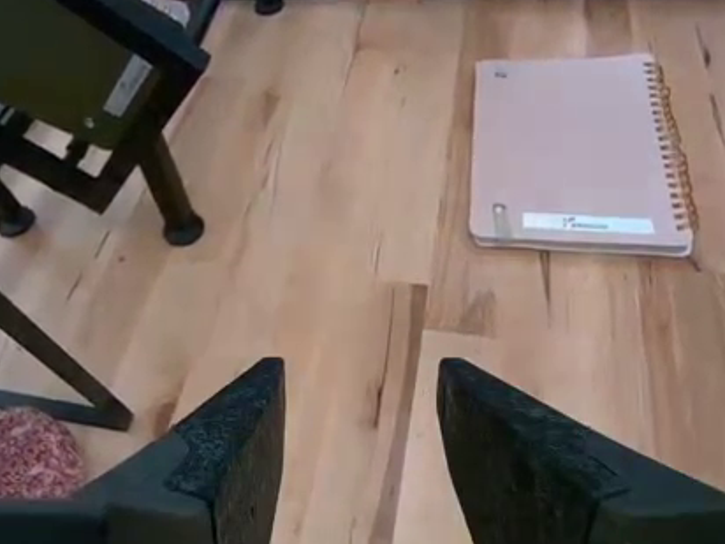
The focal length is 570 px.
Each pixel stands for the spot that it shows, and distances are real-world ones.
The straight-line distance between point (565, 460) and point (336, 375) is 26.1 cm.
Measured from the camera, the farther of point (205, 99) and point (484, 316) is point (205, 99).
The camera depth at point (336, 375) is 32.3 cm.
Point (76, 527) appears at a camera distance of 3.2 cm.
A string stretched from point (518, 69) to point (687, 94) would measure 12.1 cm.
